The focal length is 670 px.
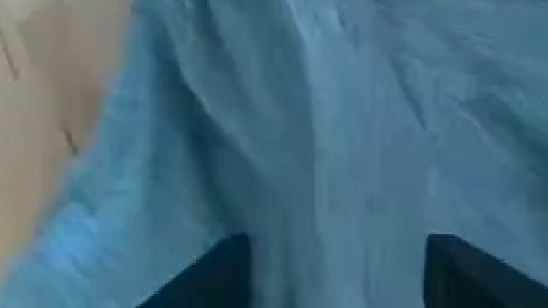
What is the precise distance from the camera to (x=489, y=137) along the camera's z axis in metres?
0.163

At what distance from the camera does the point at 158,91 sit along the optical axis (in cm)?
17.2

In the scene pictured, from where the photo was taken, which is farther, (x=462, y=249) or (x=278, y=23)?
(x=278, y=23)

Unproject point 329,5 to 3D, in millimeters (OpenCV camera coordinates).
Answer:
(13, -34, 155)

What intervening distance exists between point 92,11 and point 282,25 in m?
0.069

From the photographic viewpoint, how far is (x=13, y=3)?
0.637ft

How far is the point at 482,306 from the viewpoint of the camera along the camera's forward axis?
81mm

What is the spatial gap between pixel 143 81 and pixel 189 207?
1.36 inches

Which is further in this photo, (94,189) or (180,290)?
(94,189)

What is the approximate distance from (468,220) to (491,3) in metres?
0.056

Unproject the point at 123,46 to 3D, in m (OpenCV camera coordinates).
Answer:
(-0.041, -0.030, 0.187)

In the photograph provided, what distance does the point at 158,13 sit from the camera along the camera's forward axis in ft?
0.562

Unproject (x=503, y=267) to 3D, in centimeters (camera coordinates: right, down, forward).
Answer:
(3.1, 1.5, 9.0)

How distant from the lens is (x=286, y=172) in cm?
15.0

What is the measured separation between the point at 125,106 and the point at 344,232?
6.6 centimetres

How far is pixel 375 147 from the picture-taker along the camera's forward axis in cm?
15.5

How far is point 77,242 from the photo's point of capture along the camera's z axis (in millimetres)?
168

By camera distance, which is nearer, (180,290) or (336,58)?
(180,290)

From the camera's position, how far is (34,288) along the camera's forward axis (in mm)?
168

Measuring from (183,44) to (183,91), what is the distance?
13mm
